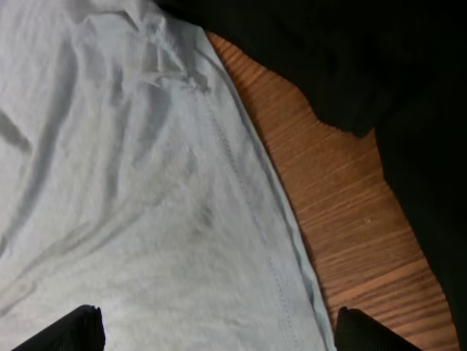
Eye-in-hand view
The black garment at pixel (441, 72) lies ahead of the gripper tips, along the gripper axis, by 2.5 inches.
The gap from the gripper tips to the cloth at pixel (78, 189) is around 8.1 inches.
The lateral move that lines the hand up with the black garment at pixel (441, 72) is 3.2 inches to the right.
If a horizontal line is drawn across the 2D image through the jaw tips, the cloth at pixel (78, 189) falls above it.
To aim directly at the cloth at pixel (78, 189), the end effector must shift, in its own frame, down.
